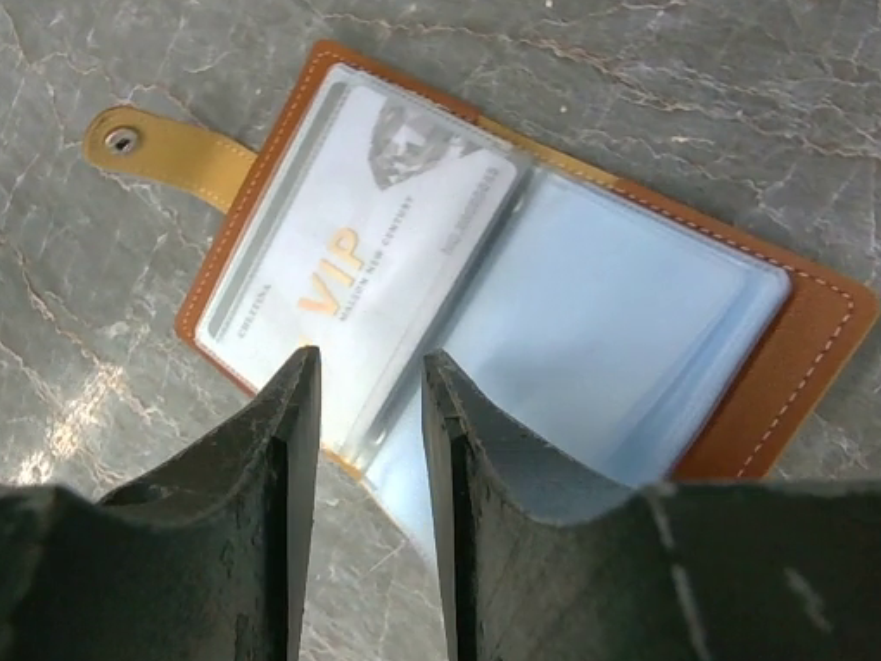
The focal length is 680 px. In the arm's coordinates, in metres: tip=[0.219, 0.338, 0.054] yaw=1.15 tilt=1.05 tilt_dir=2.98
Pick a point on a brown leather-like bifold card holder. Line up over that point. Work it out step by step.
Brown leather-like bifold card holder: at (802, 316)
Spot straight below the gripper: (417, 364)
Offset right in the picture ~ 0.089 m
Offset up in the picture ~ 0.009 m
Picture right, in the arm's axes = (cos(yaw), sin(yaw)) = (cos(1.15), sin(1.15)) = (0.408, 0.913)
Picture up, in the arm's axes = (-sin(yaw), cos(yaw)) = (-0.913, 0.408)
Move = offset right * picture right + offset up * picture up = 0.089 * (0.408, 0.913) + 0.009 * (-0.913, 0.408) = (0.028, 0.085) m
New position = tip + move = (0.219, 0.338) + (0.028, 0.085) = (0.247, 0.423) m
Distance to move = sqrt(0.028**2 + 0.085**2) = 0.089 m
Lined up before moving (within 0.02 m)? 0.089 >= 0.02, so no
